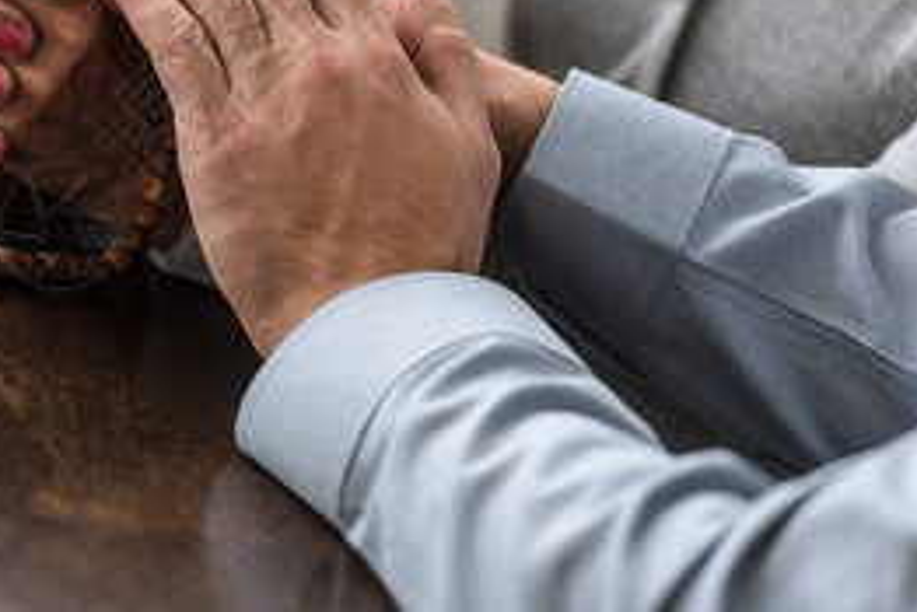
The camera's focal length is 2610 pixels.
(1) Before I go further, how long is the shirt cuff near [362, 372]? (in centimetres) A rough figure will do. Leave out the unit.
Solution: 11
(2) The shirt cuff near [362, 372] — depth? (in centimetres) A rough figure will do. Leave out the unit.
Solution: 90
